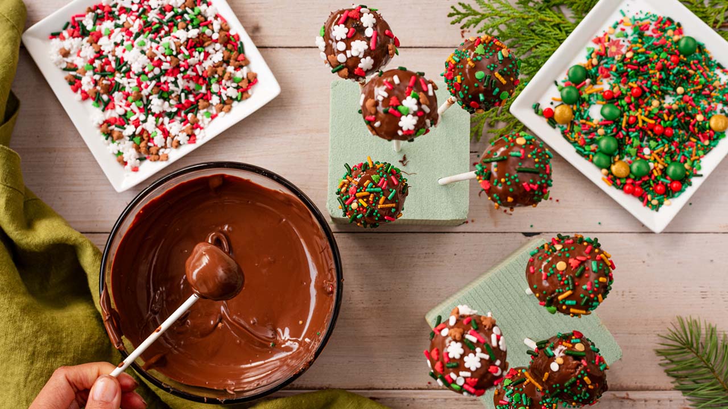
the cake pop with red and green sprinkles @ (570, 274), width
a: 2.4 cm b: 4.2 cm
b
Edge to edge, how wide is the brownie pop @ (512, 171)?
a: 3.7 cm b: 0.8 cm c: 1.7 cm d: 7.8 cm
a
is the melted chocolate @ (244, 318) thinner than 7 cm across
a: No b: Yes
a
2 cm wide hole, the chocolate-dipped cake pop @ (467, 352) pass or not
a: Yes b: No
b
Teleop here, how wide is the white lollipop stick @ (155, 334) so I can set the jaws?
0.4 cm.
